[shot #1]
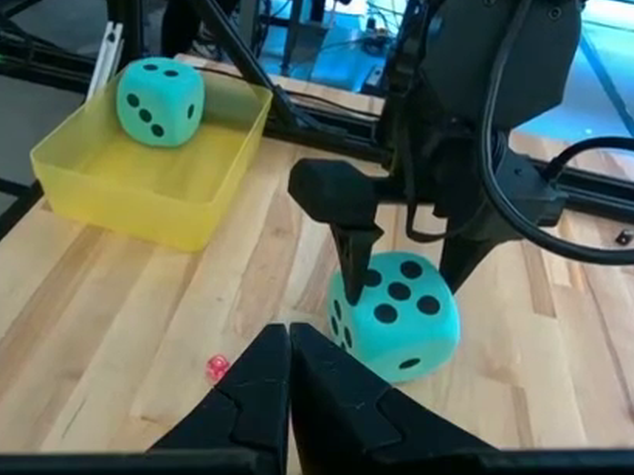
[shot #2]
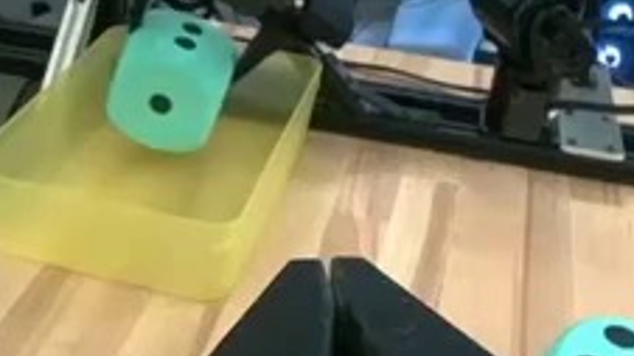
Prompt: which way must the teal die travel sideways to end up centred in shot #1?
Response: right

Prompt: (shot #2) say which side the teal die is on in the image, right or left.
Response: left

